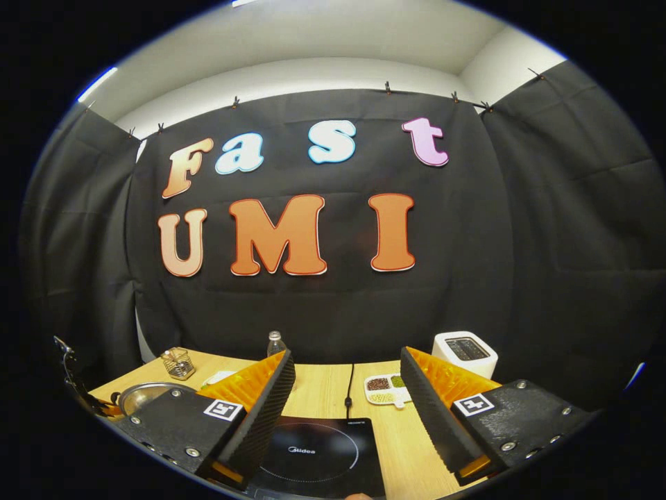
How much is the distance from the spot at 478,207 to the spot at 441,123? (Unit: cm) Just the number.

50.3

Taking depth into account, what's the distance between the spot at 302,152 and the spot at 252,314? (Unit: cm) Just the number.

75.4

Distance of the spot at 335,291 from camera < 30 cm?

no

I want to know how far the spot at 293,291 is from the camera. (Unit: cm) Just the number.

78.2

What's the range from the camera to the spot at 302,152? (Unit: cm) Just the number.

81.2

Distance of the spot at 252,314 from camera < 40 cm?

no

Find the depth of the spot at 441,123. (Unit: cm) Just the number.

80.4

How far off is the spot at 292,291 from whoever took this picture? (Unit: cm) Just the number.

78.2

